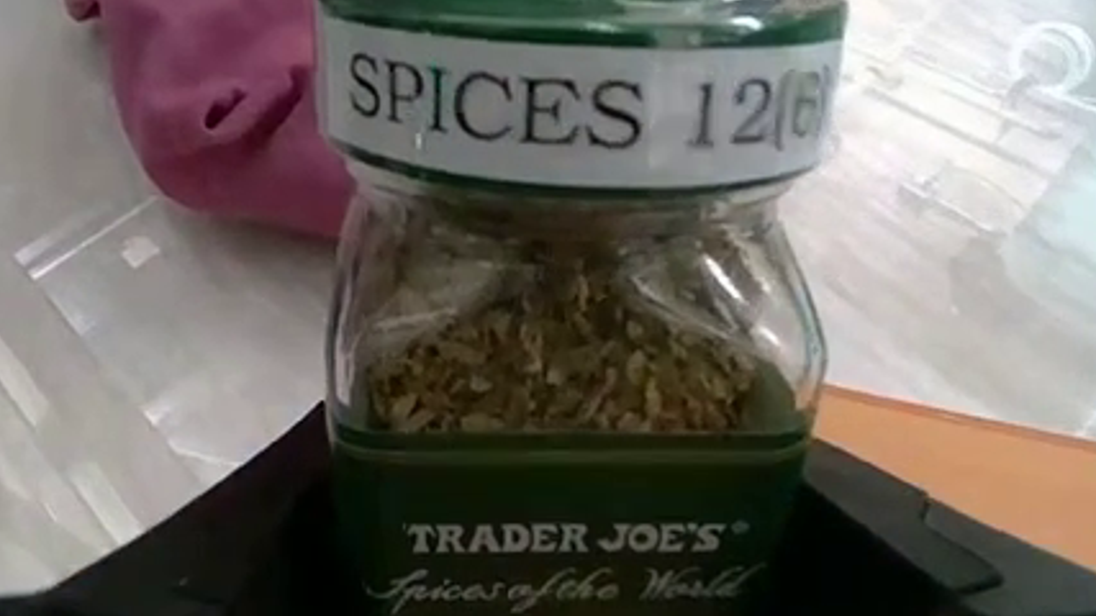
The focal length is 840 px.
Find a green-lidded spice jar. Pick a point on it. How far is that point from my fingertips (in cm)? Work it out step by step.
Where the fingertips would meet: pixel (539, 432), depth ≈ 10.9 cm
Green-lidded spice jar: pixel (576, 98), depth ≈ 5.9 cm
Forward = object depth − fingertip depth = 5.9 − 10.9 = -5.0 cm
Right of the fingertips ≈ -0.2 cm
Down from the fingertips ≈ -3.2 cm
Distance = √(forward² + right² + down²) = √((-5.0)² + (-0.2)² + (-3.2)²) = 5.9 cm
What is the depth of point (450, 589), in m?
0.072
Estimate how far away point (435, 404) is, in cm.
6.8
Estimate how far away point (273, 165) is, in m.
0.200
